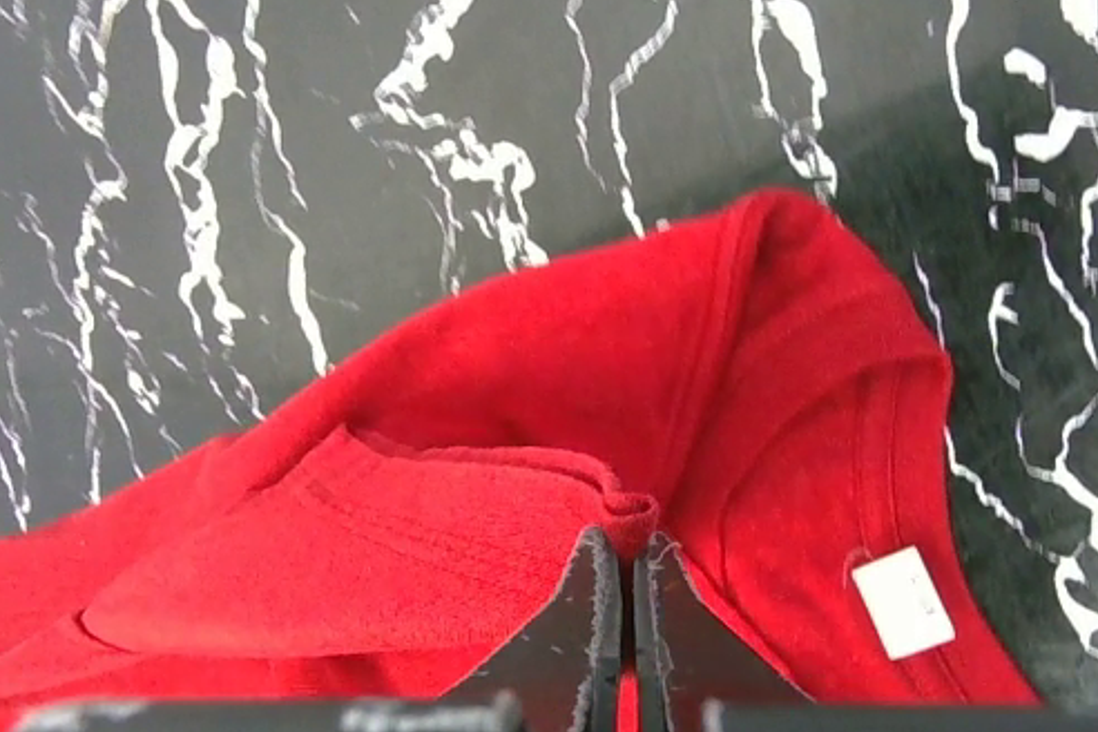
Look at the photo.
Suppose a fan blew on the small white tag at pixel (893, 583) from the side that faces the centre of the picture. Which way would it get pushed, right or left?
Right
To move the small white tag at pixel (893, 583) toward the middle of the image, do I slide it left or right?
Left
